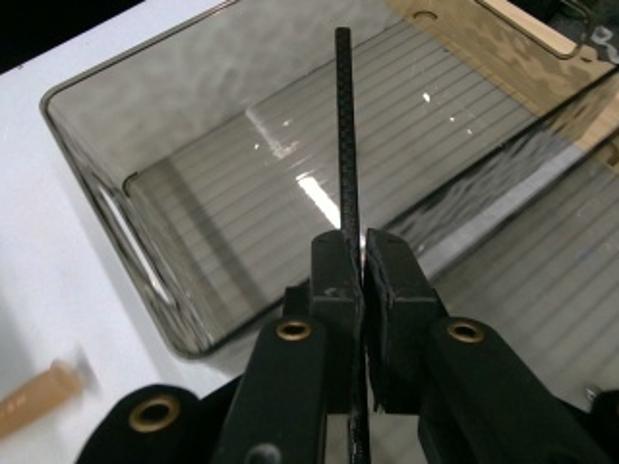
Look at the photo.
Q: What's the z-distance of the point at (581,217) from the camera, in meters?
A: ~0.231m
Q: Which one is more in the foreground, the point at (389,91) or the point at (544,120)?
A: the point at (544,120)
Q: Estimate depth: the point at (250,184). Give it in meters.
A: ~0.259m
Q: Camera distance of the point at (383,134), in meters?
A: ~0.266m
Q: Distance from camera: which is greater, the point at (206,360) or the point at (536,57)?
A: the point at (536,57)
Q: How far would I have to move to get from the point at (383,134) to the point at (250,184) in a straight line, in meters?
A: ~0.090m
